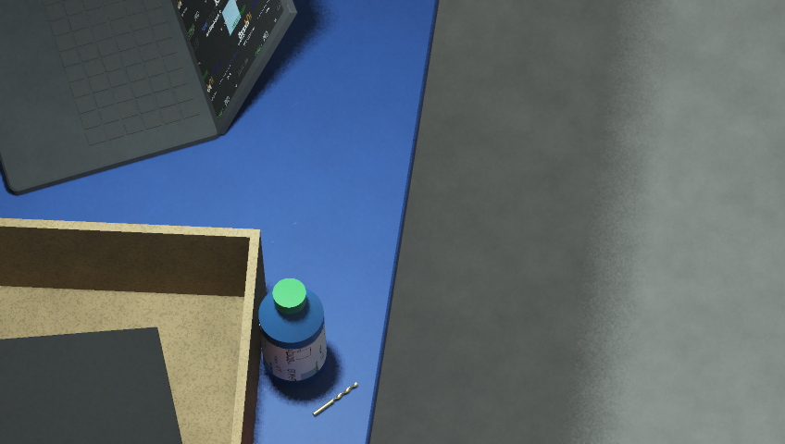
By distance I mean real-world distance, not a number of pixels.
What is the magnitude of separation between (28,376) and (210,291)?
0.22 metres

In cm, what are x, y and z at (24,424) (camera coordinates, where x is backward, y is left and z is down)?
(-287.3, 33.0, 18.2)

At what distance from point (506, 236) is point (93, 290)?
3.645 ft

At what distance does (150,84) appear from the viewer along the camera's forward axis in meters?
3.15

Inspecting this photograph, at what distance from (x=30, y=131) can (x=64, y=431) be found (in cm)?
37.3

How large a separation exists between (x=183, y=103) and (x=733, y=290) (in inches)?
43.68

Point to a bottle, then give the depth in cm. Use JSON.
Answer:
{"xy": [292, 334], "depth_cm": 290.8}

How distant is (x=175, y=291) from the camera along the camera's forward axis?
303.6 centimetres

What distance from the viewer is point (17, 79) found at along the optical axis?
3.15 meters

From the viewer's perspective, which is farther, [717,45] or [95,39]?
[717,45]

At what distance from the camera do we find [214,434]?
2966 mm

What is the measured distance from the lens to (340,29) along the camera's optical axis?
3188mm

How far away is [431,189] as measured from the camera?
13.455 feet

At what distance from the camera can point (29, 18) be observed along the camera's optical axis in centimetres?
318.5

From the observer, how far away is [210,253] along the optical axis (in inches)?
116.79

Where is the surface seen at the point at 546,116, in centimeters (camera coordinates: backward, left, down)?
(-415.3, -20.0, -13.8)

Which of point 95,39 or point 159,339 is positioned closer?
point 159,339

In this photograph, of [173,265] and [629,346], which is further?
[629,346]
